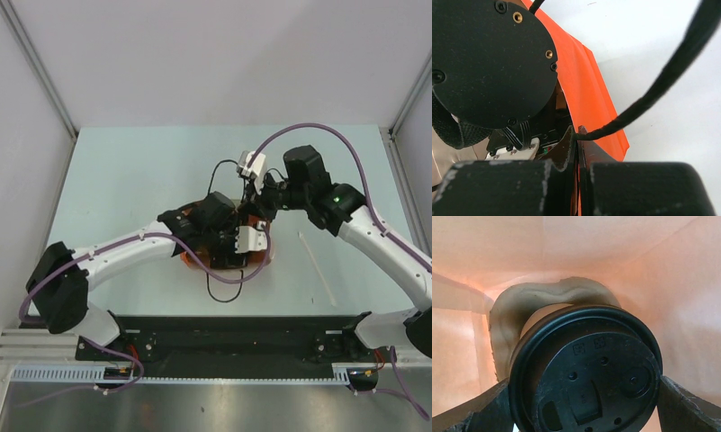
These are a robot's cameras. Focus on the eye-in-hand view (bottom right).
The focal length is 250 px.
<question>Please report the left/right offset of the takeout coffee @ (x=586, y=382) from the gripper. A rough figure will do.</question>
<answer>Left 1mm</answer>
